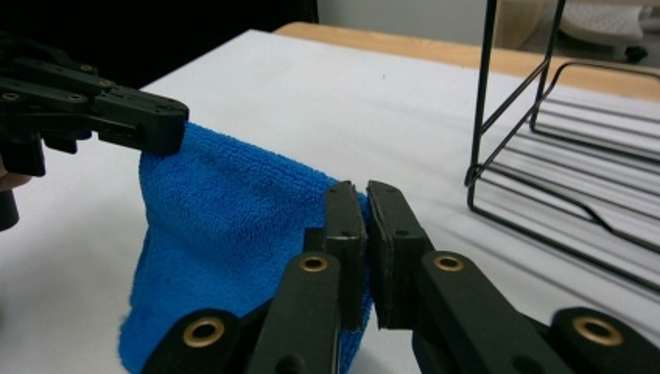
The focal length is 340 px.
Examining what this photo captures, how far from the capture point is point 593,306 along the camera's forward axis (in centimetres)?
18.0

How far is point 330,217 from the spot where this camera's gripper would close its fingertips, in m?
0.026

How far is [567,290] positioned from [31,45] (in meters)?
0.327

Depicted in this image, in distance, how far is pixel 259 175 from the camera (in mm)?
140

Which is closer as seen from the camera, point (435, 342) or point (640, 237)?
point (435, 342)

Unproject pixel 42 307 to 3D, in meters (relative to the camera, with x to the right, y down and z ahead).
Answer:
(-0.213, 0.090, 0.250)

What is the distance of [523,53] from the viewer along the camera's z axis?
41.0 cm

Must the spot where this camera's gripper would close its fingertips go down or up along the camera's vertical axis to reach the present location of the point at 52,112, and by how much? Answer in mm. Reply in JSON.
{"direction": "up", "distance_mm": 40}

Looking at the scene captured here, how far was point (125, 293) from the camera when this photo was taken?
0.245m

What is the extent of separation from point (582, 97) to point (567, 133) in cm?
5.8

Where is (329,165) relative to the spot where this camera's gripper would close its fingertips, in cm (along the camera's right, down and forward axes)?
(-0.9, -2.5, 19.2)

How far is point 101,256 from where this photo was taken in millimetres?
277

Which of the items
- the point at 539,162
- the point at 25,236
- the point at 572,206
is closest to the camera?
the point at 572,206

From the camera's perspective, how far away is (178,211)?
16.8 cm

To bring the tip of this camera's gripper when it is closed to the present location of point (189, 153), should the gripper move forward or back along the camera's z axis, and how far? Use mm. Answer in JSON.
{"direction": "forward", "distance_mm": 60}

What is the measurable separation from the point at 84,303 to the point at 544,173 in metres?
0.352

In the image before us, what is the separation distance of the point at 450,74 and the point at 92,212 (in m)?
0.395

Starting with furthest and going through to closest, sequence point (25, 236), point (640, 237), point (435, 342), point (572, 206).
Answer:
point (25, 236) → point (572, 206) → point (640, 237) → point (435, 342)

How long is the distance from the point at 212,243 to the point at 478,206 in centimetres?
18.2

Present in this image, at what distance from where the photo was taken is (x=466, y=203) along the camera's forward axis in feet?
0.805

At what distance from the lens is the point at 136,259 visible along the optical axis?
26.8cm

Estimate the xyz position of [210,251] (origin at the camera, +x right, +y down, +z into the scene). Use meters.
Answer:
(-0.057, 0.031, 0.162)

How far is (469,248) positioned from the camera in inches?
8.62

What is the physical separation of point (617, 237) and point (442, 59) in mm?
307

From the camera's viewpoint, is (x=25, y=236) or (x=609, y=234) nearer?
(x=609, y=234)

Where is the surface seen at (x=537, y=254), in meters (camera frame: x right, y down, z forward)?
(0.128, 0.042, 0.207)
